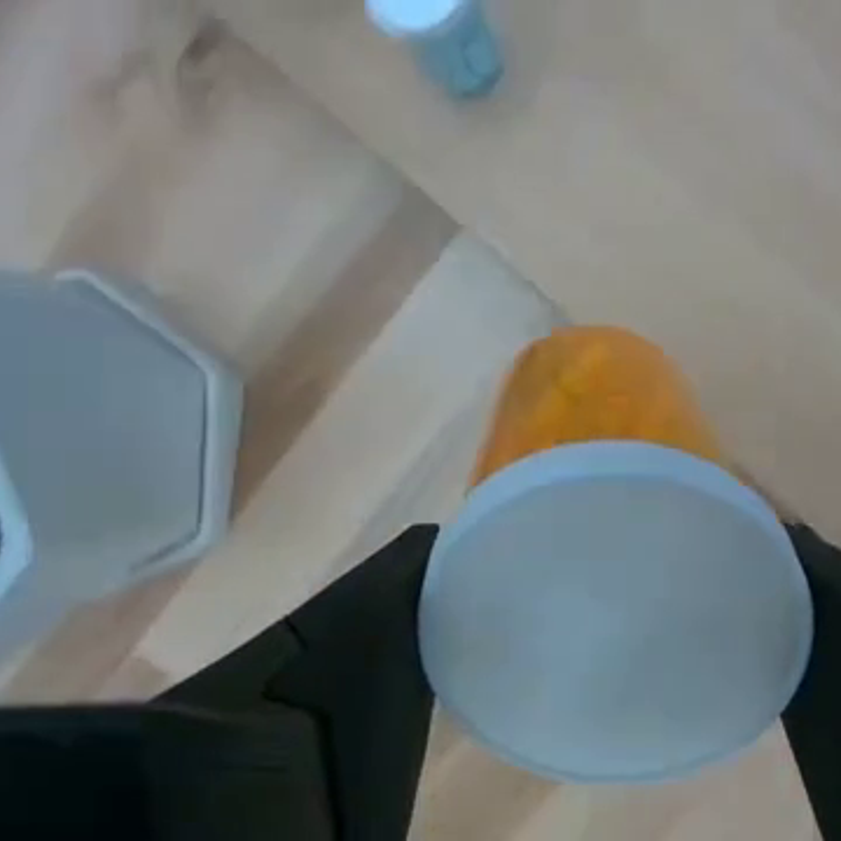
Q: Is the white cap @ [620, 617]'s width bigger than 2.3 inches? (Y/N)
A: N
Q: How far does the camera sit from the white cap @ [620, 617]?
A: I'd say 0.084 meters.
